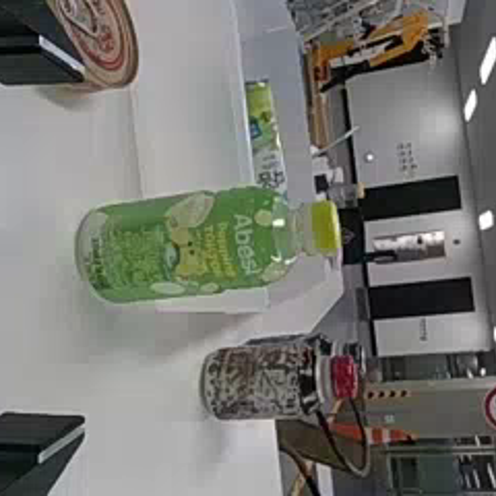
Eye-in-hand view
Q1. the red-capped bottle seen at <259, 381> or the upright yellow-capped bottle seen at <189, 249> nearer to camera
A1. upright yellow-capped bottle

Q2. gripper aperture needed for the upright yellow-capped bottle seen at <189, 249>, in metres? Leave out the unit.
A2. 0.061

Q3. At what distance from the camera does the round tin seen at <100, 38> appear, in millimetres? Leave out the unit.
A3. 265

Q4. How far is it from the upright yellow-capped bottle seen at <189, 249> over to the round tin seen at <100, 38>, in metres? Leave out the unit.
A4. 0.137

